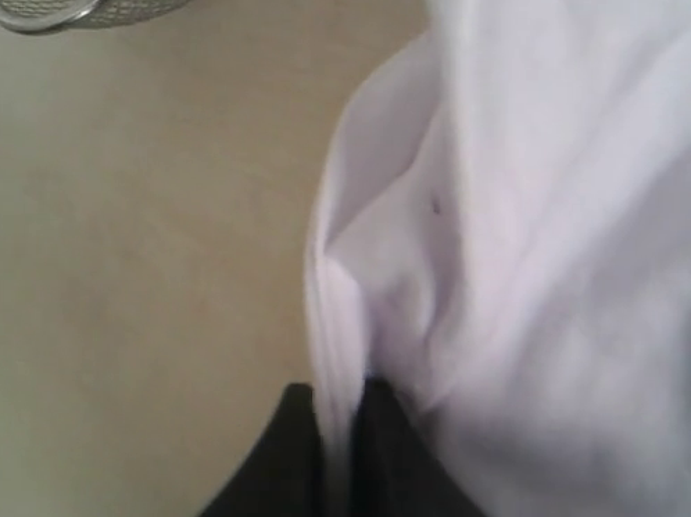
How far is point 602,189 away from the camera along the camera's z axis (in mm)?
179

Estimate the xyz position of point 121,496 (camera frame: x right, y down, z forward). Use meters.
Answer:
(-0.092, 0.098, 0.285)

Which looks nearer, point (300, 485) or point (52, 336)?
point (300, 485)

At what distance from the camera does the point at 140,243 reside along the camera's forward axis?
311mm

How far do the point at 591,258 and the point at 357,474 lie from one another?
4.12 inches

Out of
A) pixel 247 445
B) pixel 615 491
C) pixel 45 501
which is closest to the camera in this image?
pixel 615 491

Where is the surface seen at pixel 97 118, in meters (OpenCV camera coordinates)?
(-0.127, -0.072, 0.351)

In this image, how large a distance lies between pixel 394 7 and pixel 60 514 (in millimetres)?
256

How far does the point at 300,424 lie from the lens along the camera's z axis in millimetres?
99

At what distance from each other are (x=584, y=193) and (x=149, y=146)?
0.212m

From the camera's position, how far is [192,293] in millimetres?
284

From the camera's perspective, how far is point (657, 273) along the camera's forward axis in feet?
0.568

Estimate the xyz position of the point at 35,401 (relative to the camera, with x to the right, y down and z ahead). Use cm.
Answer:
(-15.0, 6.9, 33.4)

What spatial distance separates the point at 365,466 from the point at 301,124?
0.191 meters

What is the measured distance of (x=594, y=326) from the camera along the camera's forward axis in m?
0.174

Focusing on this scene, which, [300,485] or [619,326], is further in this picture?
[619,326]

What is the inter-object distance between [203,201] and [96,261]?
0.073 meters

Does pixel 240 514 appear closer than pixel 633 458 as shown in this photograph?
Yes

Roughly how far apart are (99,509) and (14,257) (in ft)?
0.505

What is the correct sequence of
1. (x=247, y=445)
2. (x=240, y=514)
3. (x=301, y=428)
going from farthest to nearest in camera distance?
(x=247, y=445), (x=301, y=428), (x=240, y=514)

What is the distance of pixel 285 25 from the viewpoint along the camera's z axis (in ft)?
0.925

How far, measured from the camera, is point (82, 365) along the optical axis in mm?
318

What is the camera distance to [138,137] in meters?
0.327
